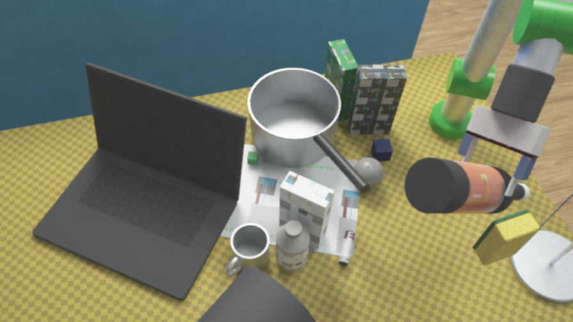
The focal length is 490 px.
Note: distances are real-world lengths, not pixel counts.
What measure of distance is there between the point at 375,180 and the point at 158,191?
1.507 feet

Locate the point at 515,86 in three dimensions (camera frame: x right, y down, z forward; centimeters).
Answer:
(32.7, -10.6, 69.4)

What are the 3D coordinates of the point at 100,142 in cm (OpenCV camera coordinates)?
(-41.5, -4.2, 108.3)

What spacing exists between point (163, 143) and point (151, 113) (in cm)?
7.1

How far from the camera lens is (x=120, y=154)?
42.59 inches

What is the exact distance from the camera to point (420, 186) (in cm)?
66.3

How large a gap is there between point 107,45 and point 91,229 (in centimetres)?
51.7

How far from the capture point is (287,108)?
3.890 feet

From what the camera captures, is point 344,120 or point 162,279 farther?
point 344,120

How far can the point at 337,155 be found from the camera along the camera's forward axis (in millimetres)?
957

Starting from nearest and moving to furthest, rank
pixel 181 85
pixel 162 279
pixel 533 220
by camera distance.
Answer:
pixel 533 220
pixel 162 279
pixel 181 85

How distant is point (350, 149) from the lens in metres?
1.126

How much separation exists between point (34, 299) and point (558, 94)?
2295 mm

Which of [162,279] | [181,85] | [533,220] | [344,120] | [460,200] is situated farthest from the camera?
[181,85]

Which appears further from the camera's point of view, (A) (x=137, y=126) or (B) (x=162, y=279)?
(A) (x=137, y=126)

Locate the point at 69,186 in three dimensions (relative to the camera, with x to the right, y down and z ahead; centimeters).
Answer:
(-46.4, 5.4, 104.0)

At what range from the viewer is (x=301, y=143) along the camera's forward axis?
101.3 centimetres

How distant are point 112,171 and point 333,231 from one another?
496 mm

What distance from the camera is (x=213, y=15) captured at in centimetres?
126.1

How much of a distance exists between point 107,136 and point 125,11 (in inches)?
13.21

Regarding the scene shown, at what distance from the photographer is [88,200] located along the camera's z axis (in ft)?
3.347

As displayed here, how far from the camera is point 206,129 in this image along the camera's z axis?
3.089 feet

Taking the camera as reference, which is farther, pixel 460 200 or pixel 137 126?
pixel 137 126
